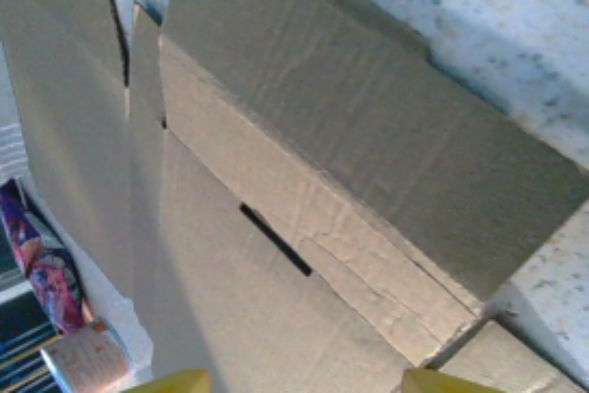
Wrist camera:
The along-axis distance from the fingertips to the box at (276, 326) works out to 0.095 meters.
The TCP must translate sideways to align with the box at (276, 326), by 0.012 meters to the left.
